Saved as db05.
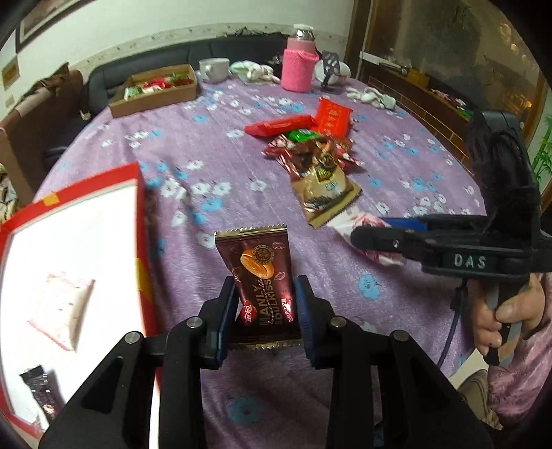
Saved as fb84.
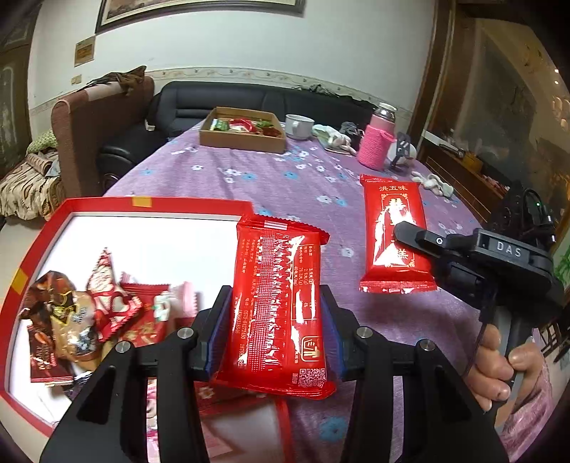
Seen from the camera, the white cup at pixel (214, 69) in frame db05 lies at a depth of 43.5 centimeters.
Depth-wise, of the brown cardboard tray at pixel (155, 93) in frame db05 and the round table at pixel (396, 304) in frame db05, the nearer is the round table.
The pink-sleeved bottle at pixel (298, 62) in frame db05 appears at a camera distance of 38.0 centimeters.
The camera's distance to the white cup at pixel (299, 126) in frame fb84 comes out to 56.3 centimeters.
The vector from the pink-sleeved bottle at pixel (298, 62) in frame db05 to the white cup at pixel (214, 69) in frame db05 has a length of 21.9 centimeters.
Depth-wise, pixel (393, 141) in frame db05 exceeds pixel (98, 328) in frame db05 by 22.6 centimeters.
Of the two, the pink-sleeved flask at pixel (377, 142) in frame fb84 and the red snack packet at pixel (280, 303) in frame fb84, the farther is the pink-sleeved flask.
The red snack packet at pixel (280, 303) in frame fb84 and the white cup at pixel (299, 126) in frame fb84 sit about 57.2 centimeters from each other.
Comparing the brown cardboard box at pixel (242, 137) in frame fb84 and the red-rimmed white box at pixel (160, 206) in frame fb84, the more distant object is the brown cardboard box.
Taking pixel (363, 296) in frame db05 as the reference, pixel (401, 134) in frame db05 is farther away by 20.3 centimeters.
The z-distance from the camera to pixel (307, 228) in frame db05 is 19.4 centimeters.
